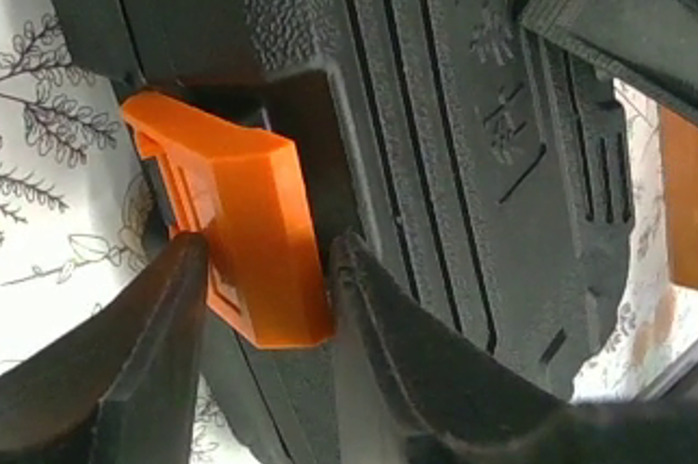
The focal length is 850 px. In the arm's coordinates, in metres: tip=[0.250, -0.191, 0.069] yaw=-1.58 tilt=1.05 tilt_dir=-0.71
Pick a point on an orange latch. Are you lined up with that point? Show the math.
Orange latch: pixel (233, 178)
Where the gripper would land if lowered straight down: (67, 197)
Offset right in the image ≈ -0.015 m (measured parallel to the ground, though from here the point appears right of the landing spot)
Offset up in the image ≈ 0.015 m
Image right, in the arm's axes = (cos(yaw), sin(yaw)) = (cos(-1.58), sin(-1.58)) = (-0.009, -1.000)
Image up, in the arm's axes = (-sin(yaw), cos(yaw)) = (1.000, -0.009)
Move = offset right · image right + offset up · image up = -0.015 · (-0.009, -1.000) + 0.015 · (1.000, -0.009) = (0.015, 0.015) m
New position = tip + move = (0.250, -0.191) + (0.015, 0.015) = (0.265, -0.176) m
Length of the move = √(0.015² + 0.015²) = 0.021 m
Lined up (within 0.02 m)? 0.021 ≥ 0.02, so no
